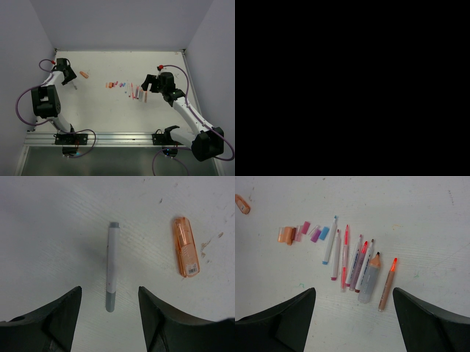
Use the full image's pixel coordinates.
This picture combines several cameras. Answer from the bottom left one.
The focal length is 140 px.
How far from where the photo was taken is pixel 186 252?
0.19 m

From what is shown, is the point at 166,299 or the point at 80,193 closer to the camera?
the point at 80,193

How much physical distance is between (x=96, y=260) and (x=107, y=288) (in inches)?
1.69

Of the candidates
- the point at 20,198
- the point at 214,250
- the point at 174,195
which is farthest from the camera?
the point at 214,250

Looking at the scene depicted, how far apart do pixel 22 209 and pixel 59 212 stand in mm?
40

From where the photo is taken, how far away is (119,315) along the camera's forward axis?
0.711 ft

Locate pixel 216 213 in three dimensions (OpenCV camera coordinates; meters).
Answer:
(0.136, -0.072, 0.199)

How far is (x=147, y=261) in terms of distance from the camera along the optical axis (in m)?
0.20

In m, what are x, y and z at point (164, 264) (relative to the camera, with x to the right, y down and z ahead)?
(0.064, 0.000, 0.206)

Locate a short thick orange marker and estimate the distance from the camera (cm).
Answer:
(186,247), 19.2 cm

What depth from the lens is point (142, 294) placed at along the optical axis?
0.12 meters

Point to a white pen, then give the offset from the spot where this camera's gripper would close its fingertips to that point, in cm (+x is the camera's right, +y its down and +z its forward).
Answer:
(112, 264), offset (-0.2, -2.6, 4.6)

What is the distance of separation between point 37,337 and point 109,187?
0.17 metres

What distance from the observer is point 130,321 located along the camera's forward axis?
0.729ft

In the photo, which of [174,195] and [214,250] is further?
[214,250]

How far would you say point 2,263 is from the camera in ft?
0.57

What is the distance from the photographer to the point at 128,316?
0.22 meters

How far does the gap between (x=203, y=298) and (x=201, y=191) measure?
0.531 ft

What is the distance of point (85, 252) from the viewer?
18.5 centimetres
